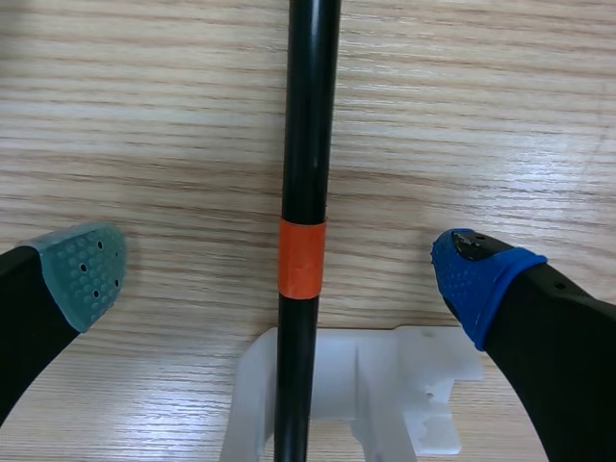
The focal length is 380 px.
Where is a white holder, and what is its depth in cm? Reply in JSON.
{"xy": [385, 386], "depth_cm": 12.6}
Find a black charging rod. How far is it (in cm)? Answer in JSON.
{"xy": [308, 135], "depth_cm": 8.9}
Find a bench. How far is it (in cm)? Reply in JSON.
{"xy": [500, 115], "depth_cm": 11.3}
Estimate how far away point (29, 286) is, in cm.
7.8
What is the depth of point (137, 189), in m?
0.120
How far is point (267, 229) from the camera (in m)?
0.127
